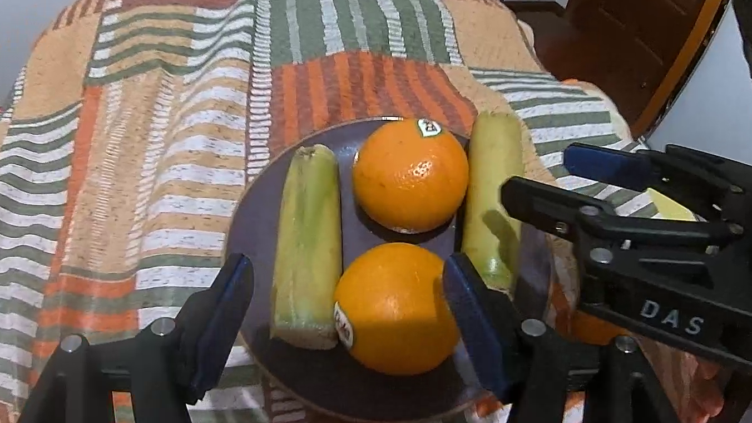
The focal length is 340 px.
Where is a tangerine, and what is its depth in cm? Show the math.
Pixel: (411, 166)
Edge pixels: (352, 175), (468, 175)
Size in pixels = 468 - 352 = 116 px
Physical size ≈ 6.4 cm
Distance from the camera = focal length × physical size / size in pixels = 340 × 6.4 / 116 = 18.8 cm
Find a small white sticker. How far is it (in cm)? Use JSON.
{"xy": [344, 327], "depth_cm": 13.2}
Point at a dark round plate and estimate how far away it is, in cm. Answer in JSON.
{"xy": [328, 380], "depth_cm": 14.8}
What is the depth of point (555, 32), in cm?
158.5
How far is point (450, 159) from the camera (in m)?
0.177
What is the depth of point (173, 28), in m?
0.305
